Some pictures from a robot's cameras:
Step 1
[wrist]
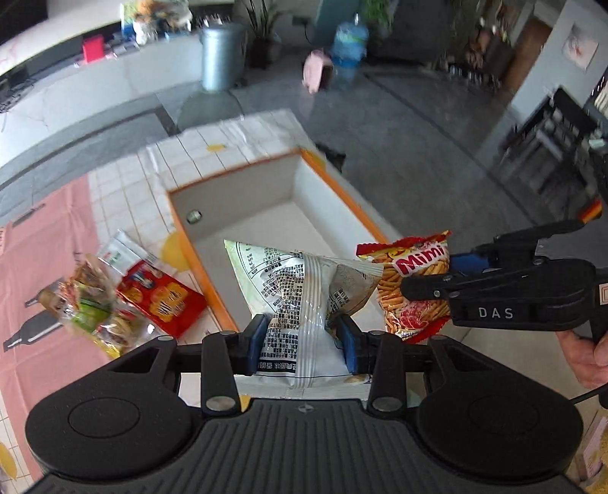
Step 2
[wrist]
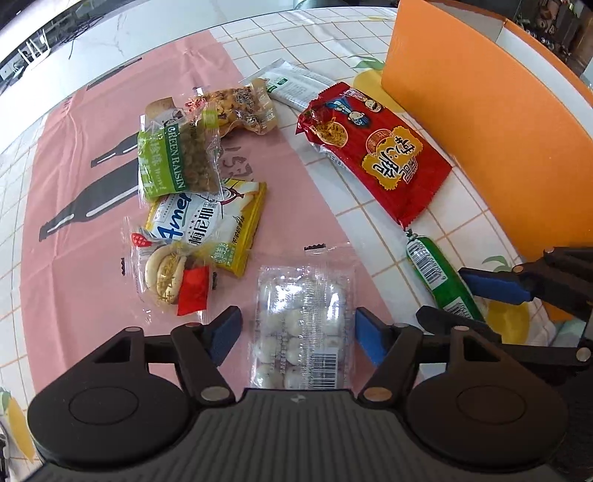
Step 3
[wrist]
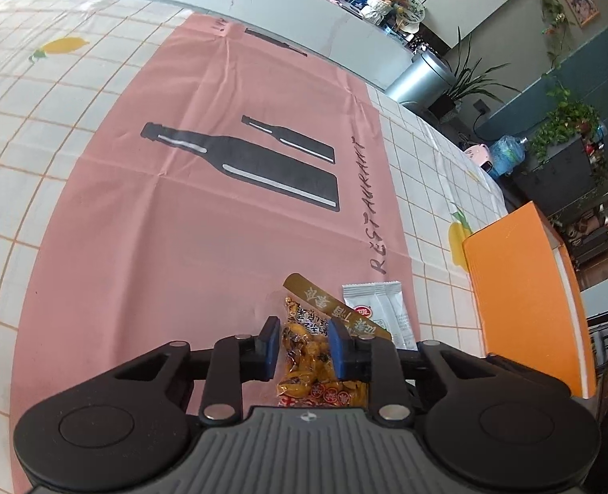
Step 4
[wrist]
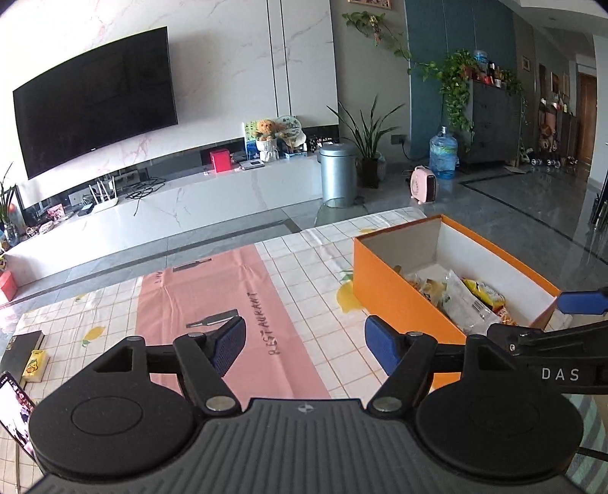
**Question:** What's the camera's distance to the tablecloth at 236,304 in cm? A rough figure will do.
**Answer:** Roughly 52 centimetres.

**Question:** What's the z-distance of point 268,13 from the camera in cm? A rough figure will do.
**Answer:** Roughly 141 centimetres.

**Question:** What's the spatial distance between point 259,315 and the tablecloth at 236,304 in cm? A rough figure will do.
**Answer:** Roughly 6 centimetres.

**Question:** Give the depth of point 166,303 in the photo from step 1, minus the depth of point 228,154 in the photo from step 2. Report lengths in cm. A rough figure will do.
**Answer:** 10 centimetres.

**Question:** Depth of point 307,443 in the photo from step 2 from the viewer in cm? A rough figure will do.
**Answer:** Roughly 4 centimetres.

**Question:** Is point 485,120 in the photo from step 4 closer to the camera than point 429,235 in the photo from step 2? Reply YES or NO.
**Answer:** NO.

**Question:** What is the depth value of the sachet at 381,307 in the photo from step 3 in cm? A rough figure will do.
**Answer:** Roughly 23 centimetres.

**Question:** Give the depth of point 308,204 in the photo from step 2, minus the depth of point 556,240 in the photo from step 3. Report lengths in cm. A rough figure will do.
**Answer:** -17 centimetres.

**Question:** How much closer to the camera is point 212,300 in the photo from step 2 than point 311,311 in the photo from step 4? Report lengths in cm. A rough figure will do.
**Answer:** 32 centimetres.

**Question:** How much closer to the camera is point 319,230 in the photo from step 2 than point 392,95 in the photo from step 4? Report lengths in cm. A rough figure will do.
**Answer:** 189 centimetres.

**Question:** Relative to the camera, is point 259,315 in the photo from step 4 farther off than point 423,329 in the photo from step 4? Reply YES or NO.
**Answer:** YES.

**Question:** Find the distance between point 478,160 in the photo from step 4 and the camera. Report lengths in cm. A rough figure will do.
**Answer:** Roughly 240 centimetres.

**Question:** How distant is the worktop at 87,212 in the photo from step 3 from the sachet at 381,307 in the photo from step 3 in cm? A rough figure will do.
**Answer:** Roughly 22 centimetres.

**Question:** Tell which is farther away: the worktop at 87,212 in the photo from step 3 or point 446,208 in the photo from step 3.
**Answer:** Point 446,208 in the photo from step 3.

